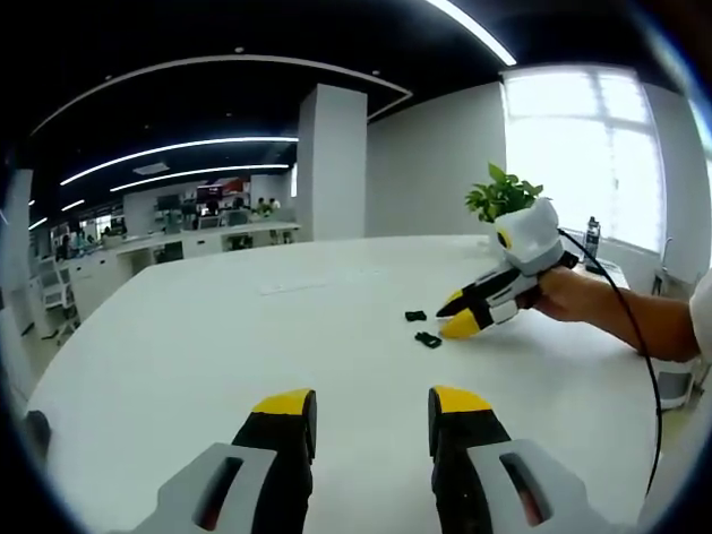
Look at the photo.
depth reading for the spot at pixel (315, 269): 55.6 centimeters.
the spot at pixel (319, 263) z distance from camera: 62.5 centimeters.
farther object (the spot at pixel (449, 250) | the spot at pixel (391, 119)): The spot at pixel (391, 119).
measured depth of the spot at pixel (292, 136): 400.6 centimeters.
